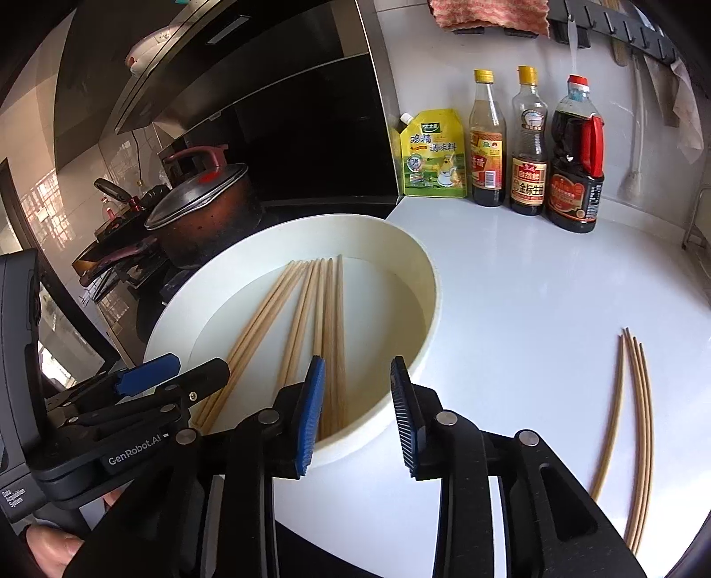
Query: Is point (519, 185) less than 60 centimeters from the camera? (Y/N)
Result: Y
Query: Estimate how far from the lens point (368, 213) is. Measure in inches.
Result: 19.3 inches
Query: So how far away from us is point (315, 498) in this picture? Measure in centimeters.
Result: 17.0 centimeters
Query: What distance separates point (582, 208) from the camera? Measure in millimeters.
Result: 299 millimeters
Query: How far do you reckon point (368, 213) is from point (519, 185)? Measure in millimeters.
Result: 279 millimeters
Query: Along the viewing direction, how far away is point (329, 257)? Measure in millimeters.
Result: 350 millimeters
